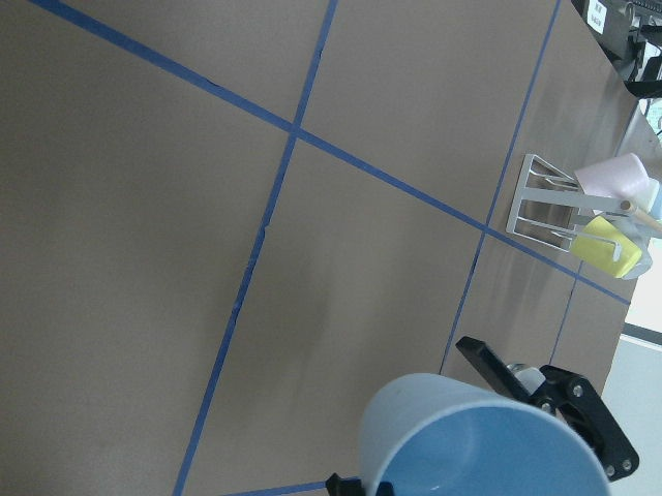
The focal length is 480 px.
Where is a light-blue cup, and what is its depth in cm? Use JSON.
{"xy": [419, 419], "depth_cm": 20.4}
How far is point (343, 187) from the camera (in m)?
0.541
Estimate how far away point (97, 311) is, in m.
0.393
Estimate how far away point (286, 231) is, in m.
0.501
